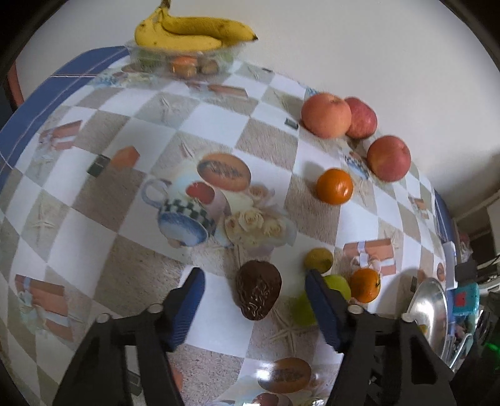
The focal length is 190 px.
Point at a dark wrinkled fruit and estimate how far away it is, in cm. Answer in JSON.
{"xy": [257, 278], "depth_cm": 12.9}
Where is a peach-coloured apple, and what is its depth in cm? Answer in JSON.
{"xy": [325, 113], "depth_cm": 21.0}
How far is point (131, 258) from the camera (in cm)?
13.1
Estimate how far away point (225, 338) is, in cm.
13.1
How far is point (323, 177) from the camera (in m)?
0.181
